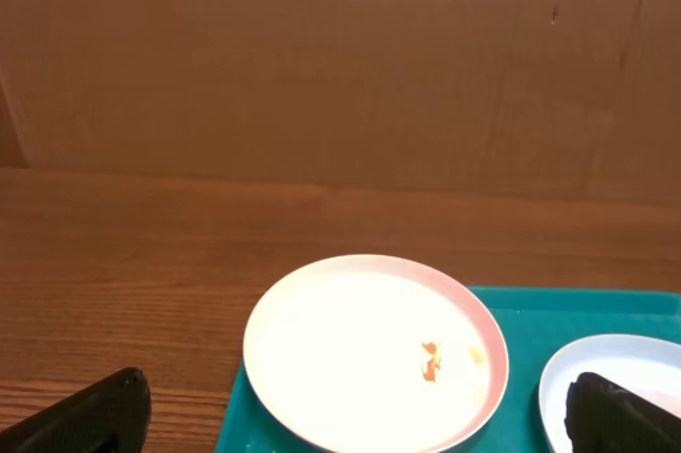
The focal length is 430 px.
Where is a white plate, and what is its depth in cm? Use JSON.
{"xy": [350, 319], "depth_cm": 35.1}
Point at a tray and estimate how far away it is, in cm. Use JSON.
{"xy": [545, 318], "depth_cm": 38.3}
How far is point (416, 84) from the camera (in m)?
0.56
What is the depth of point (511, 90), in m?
0.56
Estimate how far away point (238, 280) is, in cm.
41.0
